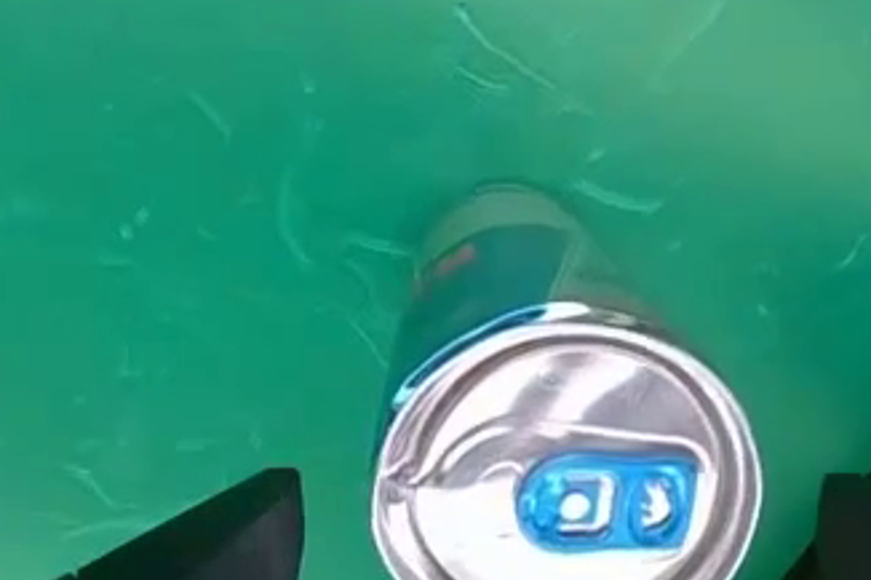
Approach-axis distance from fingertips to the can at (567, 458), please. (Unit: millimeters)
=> approx. 24 millimeters
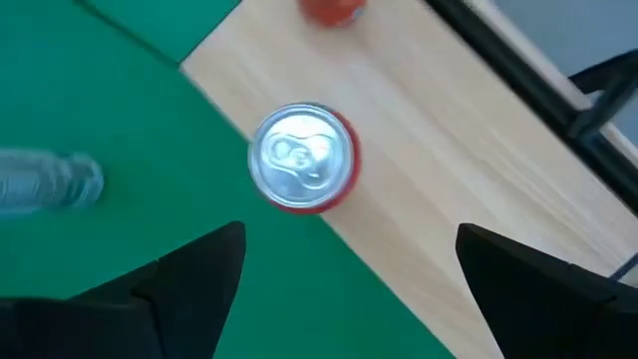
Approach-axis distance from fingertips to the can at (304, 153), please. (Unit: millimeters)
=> approx. 33 millimeters
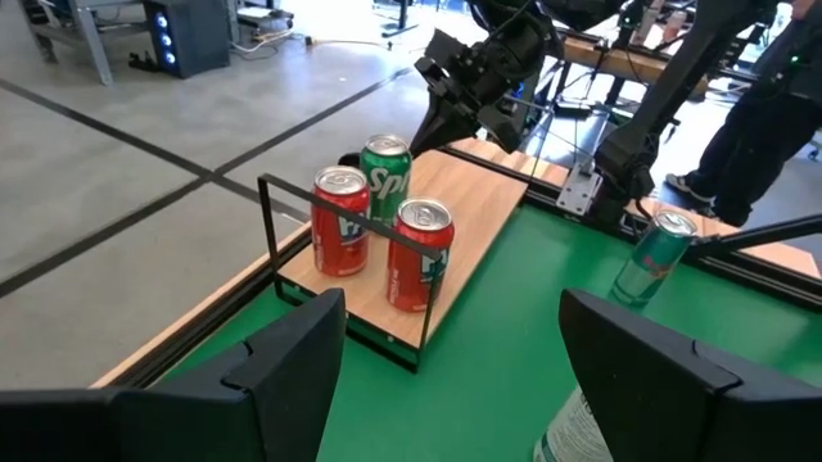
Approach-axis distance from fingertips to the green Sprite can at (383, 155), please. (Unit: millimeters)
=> approx. 410 millimeters
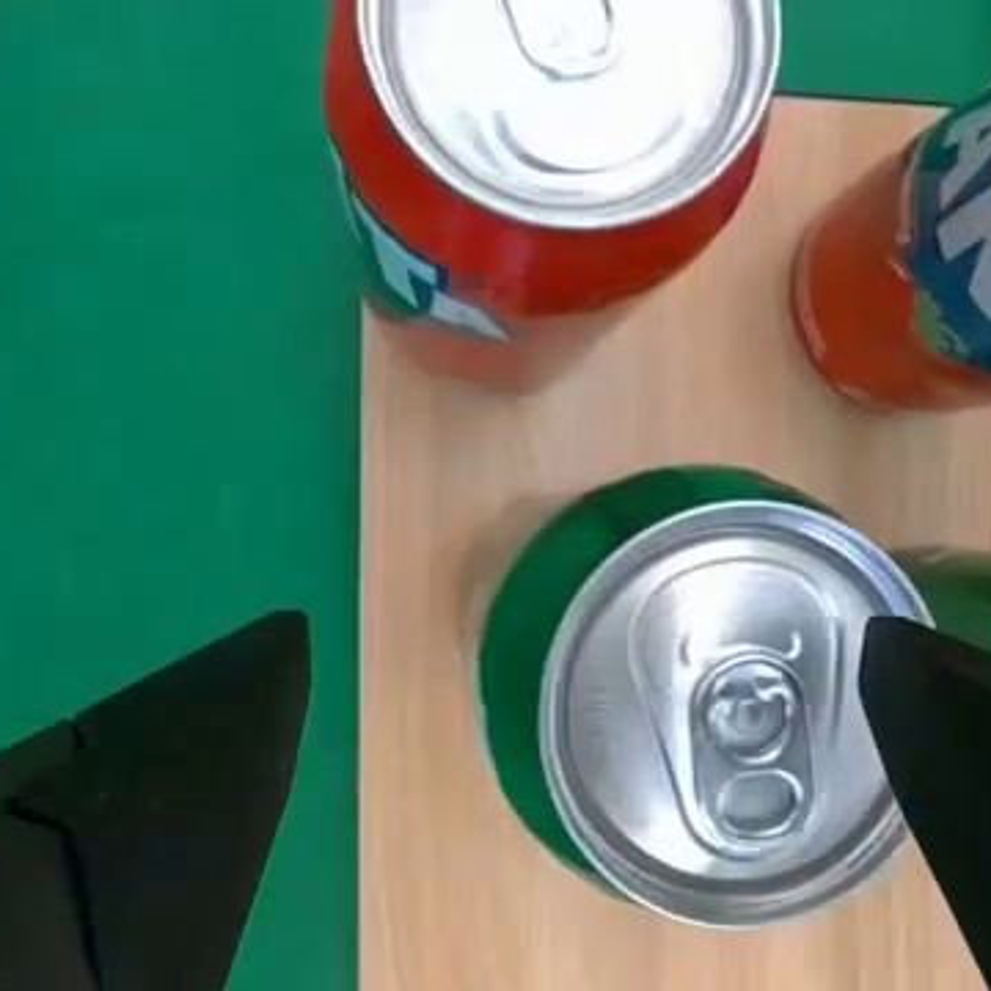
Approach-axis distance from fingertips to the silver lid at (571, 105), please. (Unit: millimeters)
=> approx. 28 millimeters
